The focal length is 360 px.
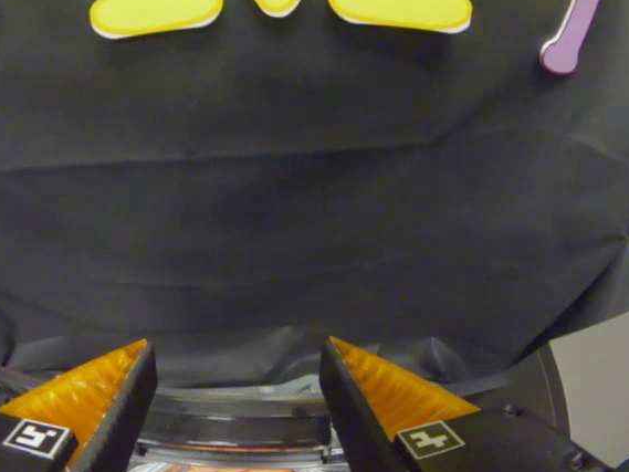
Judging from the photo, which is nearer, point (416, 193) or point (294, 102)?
point (294, 102)

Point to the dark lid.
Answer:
[236, 421]

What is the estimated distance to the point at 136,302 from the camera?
0.590 m

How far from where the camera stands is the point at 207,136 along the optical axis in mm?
354

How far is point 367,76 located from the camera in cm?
33.8

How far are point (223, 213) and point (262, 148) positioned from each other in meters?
0.121

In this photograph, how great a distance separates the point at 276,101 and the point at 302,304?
468 mm

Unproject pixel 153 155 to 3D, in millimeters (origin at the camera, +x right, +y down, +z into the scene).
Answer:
(-177, -102, 356)

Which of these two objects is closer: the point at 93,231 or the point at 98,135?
the point at 98,135

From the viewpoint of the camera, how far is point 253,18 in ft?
0.861

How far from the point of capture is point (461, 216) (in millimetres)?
567

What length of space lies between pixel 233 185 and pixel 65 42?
0.271 meters

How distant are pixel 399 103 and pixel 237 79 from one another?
7.27 inches

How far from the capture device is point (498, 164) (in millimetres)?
490

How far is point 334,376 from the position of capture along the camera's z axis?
14.0 cm

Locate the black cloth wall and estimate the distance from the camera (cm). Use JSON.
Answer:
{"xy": [215, 226], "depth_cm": 46.7}

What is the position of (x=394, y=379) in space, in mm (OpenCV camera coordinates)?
(33, 63, 124)

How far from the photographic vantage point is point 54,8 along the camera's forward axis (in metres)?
0.192

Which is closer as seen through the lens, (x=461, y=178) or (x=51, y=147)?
(x=51, y=147)
